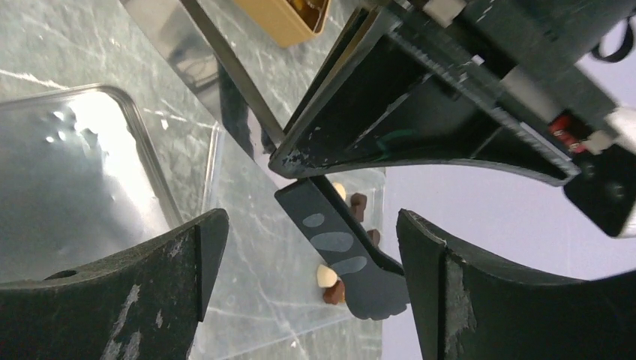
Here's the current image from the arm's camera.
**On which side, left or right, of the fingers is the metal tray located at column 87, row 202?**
left

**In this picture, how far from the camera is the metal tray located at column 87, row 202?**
9.8 in

